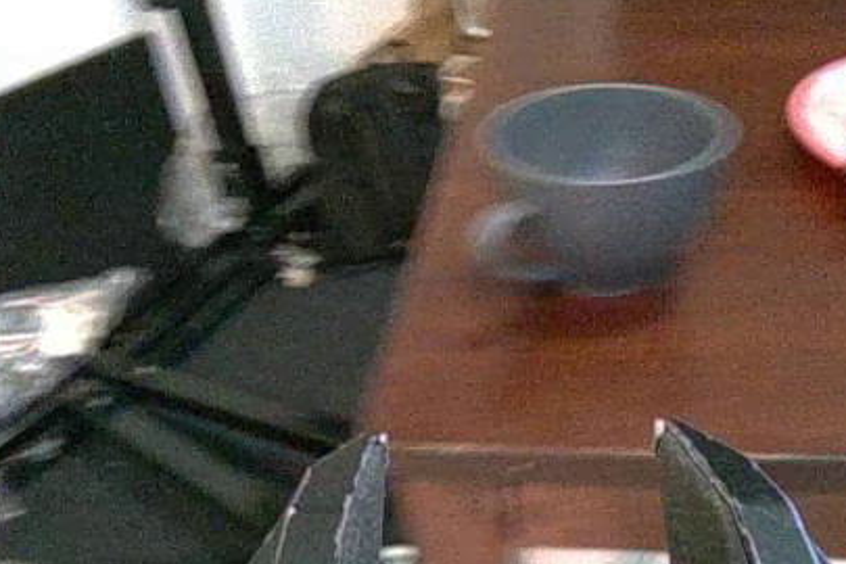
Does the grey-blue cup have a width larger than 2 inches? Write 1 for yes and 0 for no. 1
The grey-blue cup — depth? 13.4 inches.
